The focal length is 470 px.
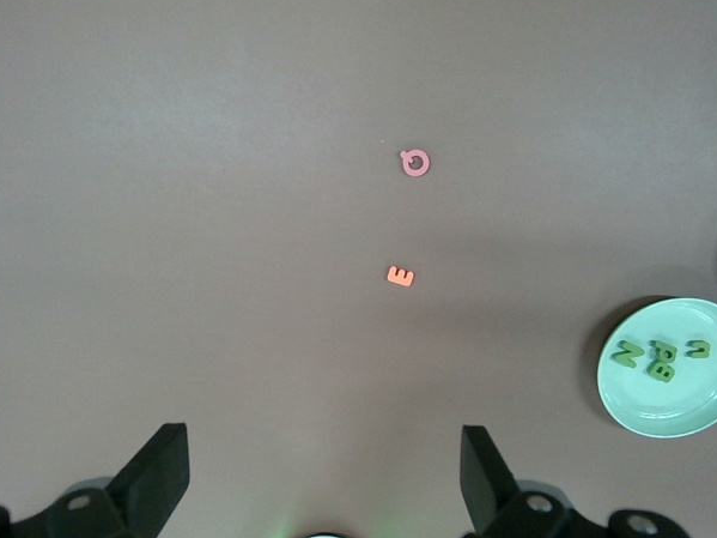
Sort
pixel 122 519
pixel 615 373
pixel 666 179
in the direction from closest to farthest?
pixel 122 519 → pixel 666 179 → pixel 615 373

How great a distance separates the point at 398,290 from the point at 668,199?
363 mm

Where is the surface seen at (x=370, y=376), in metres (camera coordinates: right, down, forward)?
(0.017, 0.152, 0.653)

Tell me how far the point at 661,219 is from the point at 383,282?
36.6 centimetres

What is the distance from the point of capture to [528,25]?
554 mm

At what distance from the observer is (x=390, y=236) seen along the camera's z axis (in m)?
0.610

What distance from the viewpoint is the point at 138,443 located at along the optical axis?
27.02 inches

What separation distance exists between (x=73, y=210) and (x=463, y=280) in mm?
531

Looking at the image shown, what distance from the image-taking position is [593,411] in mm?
654

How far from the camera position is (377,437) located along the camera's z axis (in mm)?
672

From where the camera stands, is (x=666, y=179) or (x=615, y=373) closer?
(x=666, y=179)

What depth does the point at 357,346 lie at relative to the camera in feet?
2.112

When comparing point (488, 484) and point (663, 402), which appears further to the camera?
point (663, 402)

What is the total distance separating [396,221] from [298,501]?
44.9 centimetres

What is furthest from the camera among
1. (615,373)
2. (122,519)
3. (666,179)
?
(615,373)

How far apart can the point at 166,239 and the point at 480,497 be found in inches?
22.94

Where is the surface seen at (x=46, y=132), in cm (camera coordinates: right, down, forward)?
(-40.5, -17.7, 59.4)

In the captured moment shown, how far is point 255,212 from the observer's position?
23.98 inches

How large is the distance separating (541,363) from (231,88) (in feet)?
1.799

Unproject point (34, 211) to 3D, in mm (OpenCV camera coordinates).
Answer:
(-438, -77, 617)

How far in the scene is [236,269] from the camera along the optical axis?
62.6 centimetres

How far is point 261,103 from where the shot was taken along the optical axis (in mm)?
580

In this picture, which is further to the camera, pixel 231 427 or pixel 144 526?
pixel 231 427
